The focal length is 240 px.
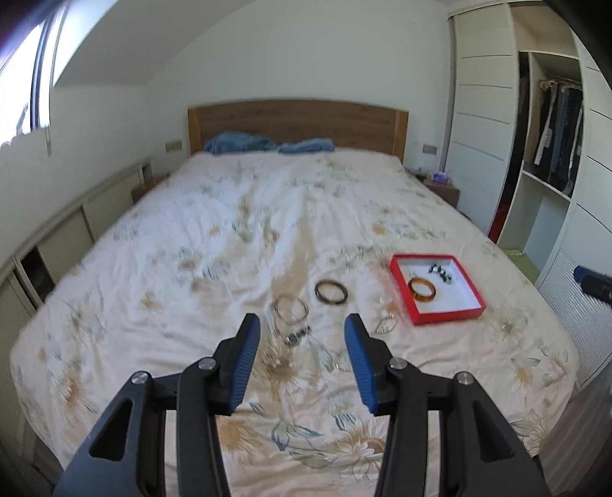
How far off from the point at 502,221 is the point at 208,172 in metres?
2.142

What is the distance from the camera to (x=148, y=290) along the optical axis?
0.481m

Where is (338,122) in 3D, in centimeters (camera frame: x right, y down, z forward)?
(28.8, -110.3, 166.7)

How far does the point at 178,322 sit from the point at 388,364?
1.456 feet

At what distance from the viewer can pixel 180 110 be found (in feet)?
5.000

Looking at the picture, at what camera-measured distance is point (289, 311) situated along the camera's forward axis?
1.560 feet

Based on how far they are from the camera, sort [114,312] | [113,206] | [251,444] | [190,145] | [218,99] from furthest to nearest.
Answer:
1. [190,145]
2. [218,99]
3. [113,206]
4. [114,312]
5. [251,444]

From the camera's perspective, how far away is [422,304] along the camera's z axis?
0.487 m

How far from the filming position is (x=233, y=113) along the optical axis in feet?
5.157

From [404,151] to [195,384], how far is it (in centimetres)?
231.5

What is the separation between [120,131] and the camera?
3.913ft

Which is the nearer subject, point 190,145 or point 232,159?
point 232,159

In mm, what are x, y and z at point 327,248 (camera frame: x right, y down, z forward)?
(69, -27, 661)

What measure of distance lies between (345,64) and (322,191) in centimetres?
137.0

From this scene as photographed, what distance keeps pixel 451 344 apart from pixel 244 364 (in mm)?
470

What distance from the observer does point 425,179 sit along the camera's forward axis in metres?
1.817

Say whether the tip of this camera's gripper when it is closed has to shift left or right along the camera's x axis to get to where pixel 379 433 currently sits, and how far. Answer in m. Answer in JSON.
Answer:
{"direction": "right", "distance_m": 0.108}

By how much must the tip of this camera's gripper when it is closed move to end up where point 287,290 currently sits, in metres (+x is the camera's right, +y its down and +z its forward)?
(-0.034, 0.036, 0.381)

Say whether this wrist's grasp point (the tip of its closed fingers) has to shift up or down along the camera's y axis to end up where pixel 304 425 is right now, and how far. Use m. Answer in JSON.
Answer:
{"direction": "down", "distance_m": 0.210}

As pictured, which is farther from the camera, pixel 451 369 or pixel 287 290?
pixel 287 290

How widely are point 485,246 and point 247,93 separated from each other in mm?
1912

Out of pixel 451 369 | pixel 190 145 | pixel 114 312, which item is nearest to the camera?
pixel 451 369

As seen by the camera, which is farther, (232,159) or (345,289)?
(232,159)

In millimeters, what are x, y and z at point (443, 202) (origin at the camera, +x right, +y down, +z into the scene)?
(764, -304, 1096)

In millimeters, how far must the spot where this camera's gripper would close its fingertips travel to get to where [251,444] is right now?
243

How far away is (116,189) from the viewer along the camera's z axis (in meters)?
1.299

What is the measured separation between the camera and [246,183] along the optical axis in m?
1.115
